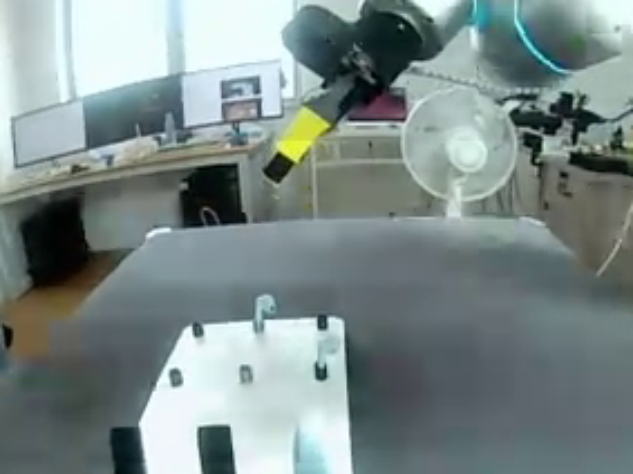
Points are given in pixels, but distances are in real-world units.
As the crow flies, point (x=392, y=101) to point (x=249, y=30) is 41.1 inches.
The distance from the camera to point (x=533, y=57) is 16.1 inches.
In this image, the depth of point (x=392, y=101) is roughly 100.3 inches.
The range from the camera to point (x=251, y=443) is 11.2 inches.
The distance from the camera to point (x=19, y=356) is 74.4 inches.
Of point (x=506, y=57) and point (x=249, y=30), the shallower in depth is point (x=506, y=57).
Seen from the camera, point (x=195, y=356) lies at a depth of 15.7 inches.
